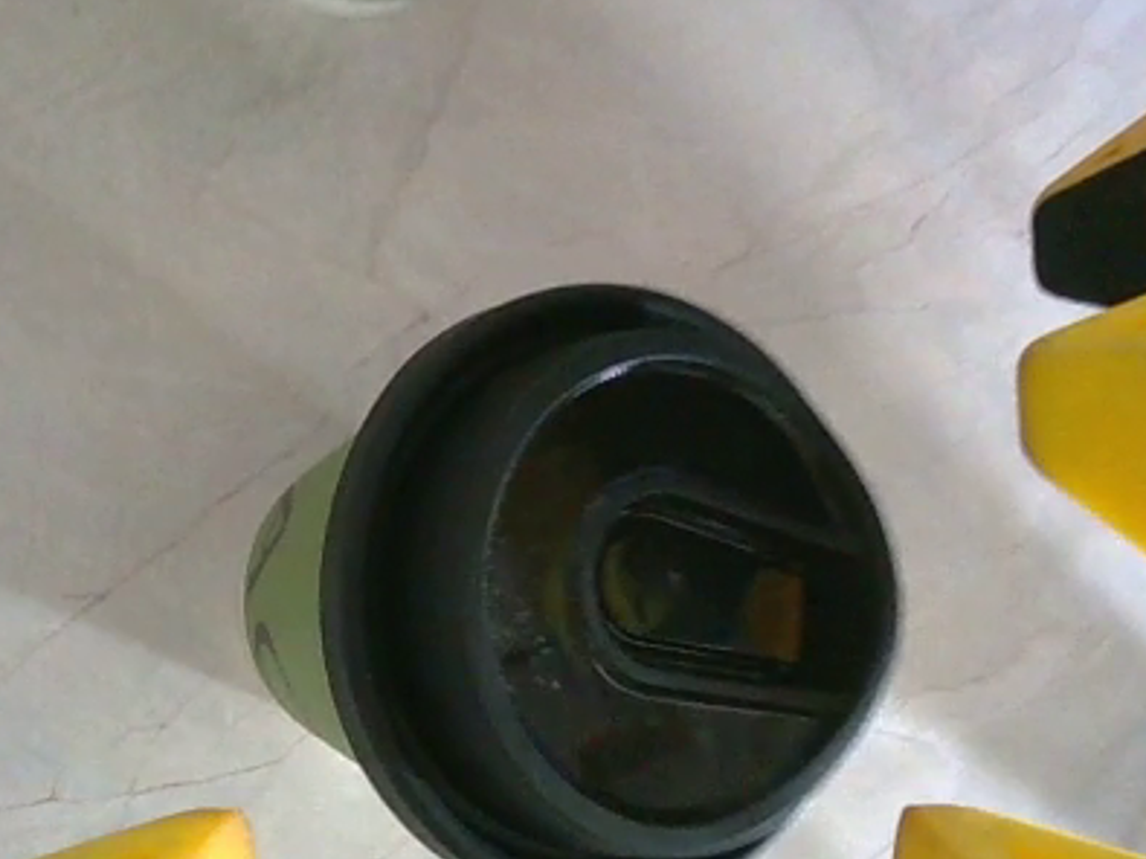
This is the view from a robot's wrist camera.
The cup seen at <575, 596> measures 7.9 cm across.
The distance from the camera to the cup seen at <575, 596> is 14.5 cm.
